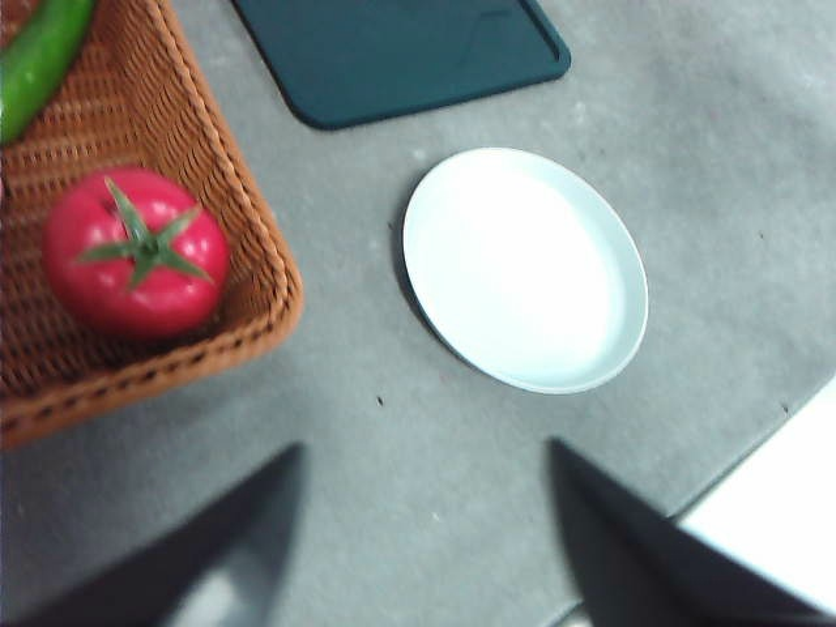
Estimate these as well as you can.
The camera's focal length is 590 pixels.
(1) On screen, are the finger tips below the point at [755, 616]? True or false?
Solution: False.
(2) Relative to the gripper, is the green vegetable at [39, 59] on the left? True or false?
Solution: True
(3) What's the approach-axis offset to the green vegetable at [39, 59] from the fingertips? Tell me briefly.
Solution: 9.7 in or so.
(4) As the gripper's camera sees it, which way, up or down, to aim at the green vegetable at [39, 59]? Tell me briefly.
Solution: It's up.
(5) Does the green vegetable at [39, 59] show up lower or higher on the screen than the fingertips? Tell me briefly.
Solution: In the picture, the green vegetable at [39, 59] appears higher than the fingertips.
